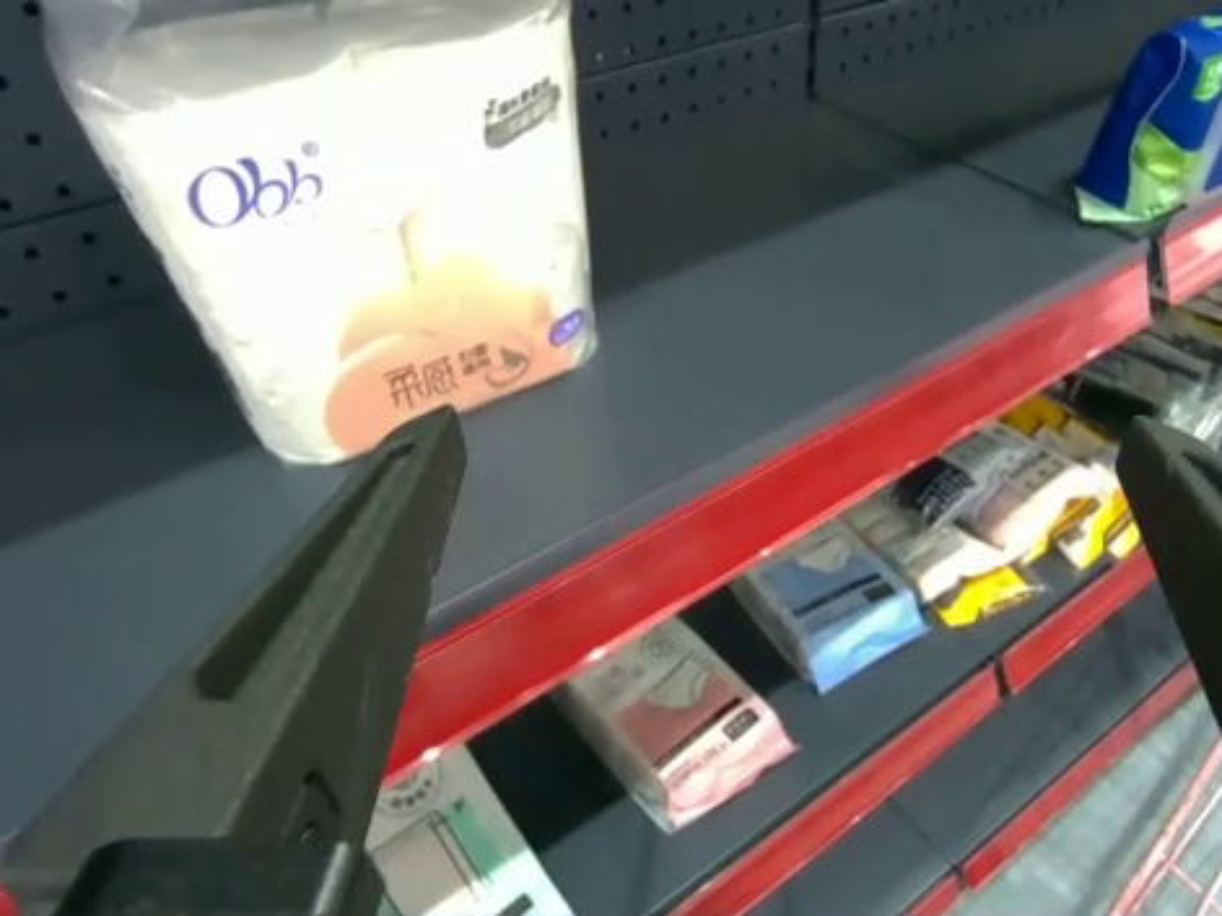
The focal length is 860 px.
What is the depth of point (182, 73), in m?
0.270
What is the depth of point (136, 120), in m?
0.261
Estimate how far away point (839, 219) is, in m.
0.511
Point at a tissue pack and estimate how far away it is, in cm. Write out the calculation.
Location: (359, 221)
Opposite edges: (146, 235), (583, 199)
Size in pixels = sqrt((583 - 146)^2 + (235 - 199)^2) = 438 px
Actual size ≈ 15.5 cm
Distance from the camera = focal length * actual size / size in pixels = 860 * 15.5 / 438 = 30.4 cm
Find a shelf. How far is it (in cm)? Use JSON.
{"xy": [761, 338], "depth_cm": 42.0}
